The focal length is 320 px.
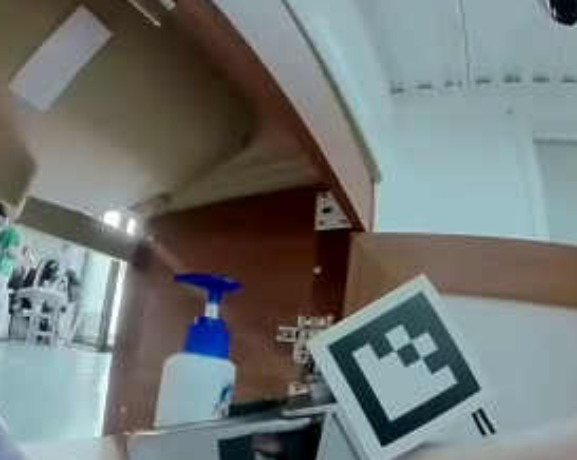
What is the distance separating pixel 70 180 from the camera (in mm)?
231

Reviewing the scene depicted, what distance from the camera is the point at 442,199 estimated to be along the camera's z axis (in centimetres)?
243.4

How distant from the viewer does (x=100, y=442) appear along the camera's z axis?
23.5 centimetres

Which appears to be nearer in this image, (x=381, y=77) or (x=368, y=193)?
(x=368, y=193)

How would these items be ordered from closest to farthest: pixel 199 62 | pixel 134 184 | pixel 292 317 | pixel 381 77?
pixel 199 62
pixel 134 184
pixel 292 317
pixel 381 77

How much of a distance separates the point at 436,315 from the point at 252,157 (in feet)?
0.881

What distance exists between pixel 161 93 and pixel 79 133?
0.059 m

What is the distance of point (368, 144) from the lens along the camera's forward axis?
32.1 centimetres

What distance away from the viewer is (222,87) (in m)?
0.230

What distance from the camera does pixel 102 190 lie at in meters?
0.256

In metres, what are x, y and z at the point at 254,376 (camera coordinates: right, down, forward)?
(-0.033, 0.157, 0.319)

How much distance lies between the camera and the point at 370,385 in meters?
0.127

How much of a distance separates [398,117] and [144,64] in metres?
2.965

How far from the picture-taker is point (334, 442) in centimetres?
11.8

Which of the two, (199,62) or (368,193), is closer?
(199,62)

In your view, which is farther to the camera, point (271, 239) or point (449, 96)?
point (449, 96)

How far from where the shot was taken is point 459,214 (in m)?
2.342

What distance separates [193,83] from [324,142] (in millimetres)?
94

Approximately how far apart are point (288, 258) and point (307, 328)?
84 mm

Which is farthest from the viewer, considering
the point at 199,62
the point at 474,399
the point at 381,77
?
the point at 381,77

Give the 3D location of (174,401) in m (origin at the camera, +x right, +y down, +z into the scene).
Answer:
(-0.063, 0.095, 0.153)

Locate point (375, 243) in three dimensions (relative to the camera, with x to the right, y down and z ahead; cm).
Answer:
(7.9, 1.1, 30.3)

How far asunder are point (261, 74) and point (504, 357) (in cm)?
26.2
